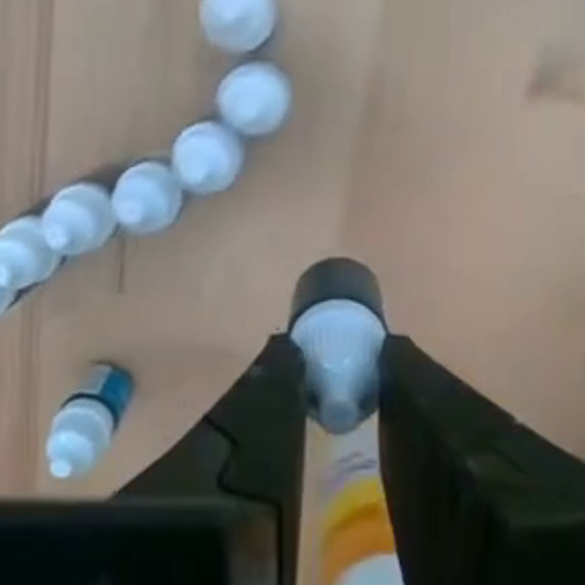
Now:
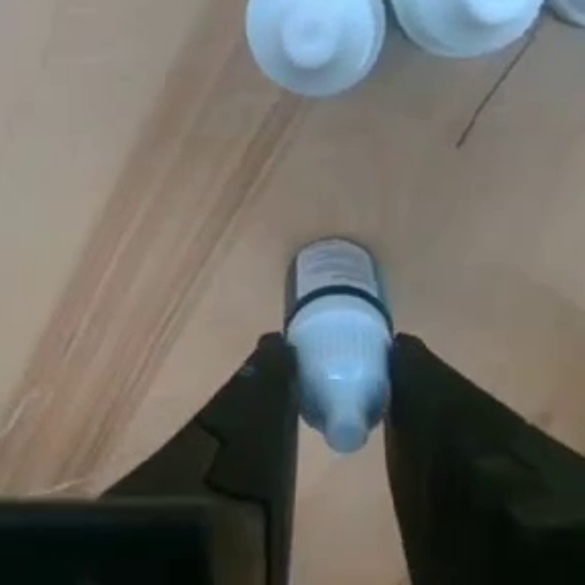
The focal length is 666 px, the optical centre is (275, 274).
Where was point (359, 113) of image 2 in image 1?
[64, 297]
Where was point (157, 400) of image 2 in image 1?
[43, 487]
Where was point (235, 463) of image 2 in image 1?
on the gripper
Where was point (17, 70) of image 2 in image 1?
out of view
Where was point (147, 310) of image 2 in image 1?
[13, 436]
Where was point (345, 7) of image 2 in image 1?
out of view
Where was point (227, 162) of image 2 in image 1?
[14, 344]
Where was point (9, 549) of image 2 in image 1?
on the gripper
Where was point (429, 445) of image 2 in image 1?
on the gripper
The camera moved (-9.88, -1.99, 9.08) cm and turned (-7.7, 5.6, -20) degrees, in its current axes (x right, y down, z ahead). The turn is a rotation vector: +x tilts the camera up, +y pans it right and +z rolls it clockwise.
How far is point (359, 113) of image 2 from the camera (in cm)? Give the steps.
In image 1: (64, 297)
Lens distortion: small
With the camera's turn undone = (64, 297) rotated by (7.7, -5.6, 20) degrees = (9, 119)
Parallax in x = 9 − 359 = -350 px
Pixels from centre = 9 − 275 = -266 px
Depth = (focal length × move right − pixels from centre × move ahead) ÷ parallax = (666 × (-9.88) − (-266) × 9.08) ÷ (-350) = (-6580.08 − (-2415.28)) ÷ (-350) = -4164.8 ÷ (-350) = 11.9 cm
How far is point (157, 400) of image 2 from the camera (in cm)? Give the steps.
In image 1: (43, 487)
Lens distortion: small
With the camera's turn undone = (43, 487) rotated by (7.7, -5.6, 20) degrees = (-70, 297)
Parallax in x = -70 − 157 = -227 px
Pixels from centre = -70 − 275 = -345 px
Depth = (focal length × move right − pixels from centre × move ahead) ÷ parallax = (666 × (-9.88) − (-345) × 9.08) ÷ (-227) = (-6580.08 − (-3132.6)) ÷ (-227) = -3447.48 ÷ (-227) = 15.2 cm
